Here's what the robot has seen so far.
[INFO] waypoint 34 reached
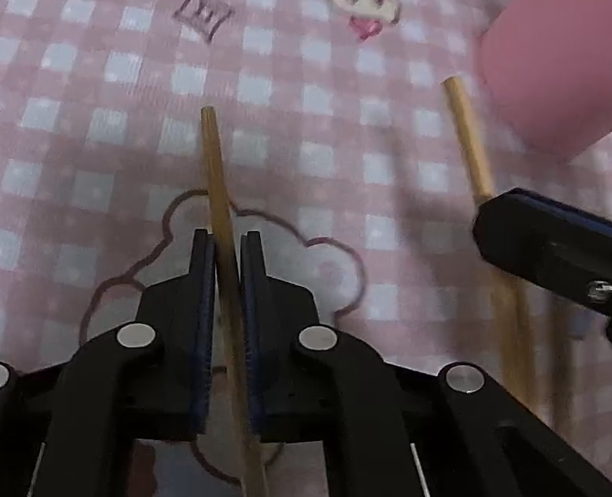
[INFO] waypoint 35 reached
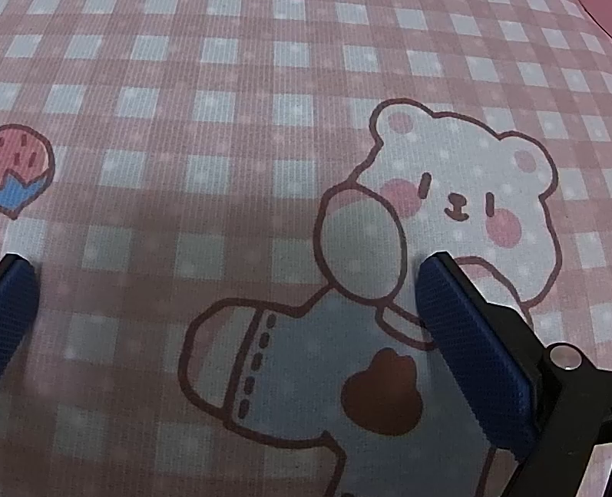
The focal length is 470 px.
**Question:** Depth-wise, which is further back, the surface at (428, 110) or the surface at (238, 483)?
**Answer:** The surface at (428, 110).

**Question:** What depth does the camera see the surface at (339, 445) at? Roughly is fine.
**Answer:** 0.10 m.

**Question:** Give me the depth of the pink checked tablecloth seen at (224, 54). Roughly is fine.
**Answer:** 0.14 m.

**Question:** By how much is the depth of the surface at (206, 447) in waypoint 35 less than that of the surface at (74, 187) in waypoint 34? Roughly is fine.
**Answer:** 0.03 m.

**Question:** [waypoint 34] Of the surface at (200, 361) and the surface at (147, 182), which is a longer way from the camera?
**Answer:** The surface at (147, 182).

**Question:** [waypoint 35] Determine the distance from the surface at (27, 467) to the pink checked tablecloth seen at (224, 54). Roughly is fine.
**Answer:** 0.13 m.

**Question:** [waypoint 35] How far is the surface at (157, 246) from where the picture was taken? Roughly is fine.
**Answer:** 0.12 m.

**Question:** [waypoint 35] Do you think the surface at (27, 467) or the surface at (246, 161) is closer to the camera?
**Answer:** The surface at (27, 467).

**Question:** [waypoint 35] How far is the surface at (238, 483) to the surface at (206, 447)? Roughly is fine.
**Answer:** 0.01 m.

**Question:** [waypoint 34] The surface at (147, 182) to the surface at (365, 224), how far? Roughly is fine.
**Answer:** 0.07 m.

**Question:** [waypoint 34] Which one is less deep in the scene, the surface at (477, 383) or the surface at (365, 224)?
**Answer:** The surface at (477, 383).

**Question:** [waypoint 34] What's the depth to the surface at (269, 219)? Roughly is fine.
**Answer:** 0.15 m.

